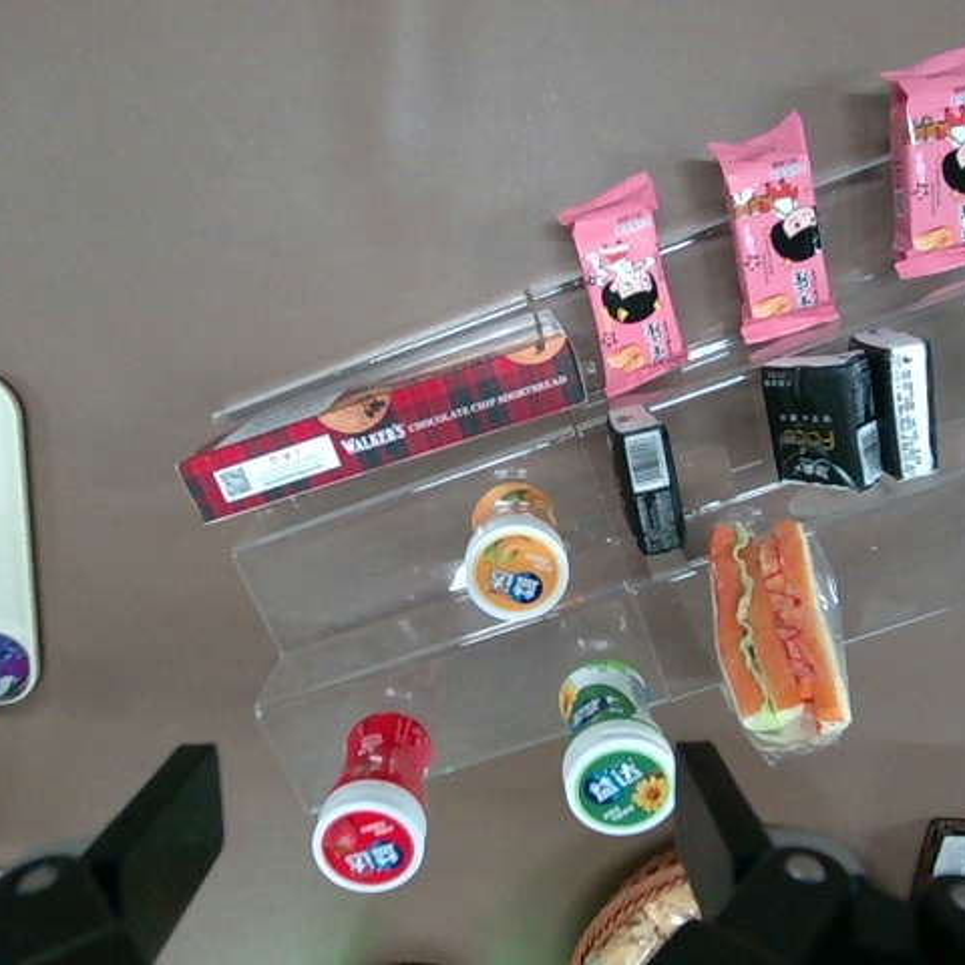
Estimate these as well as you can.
The physical width of the sandwich comes out to 4.8 cm.
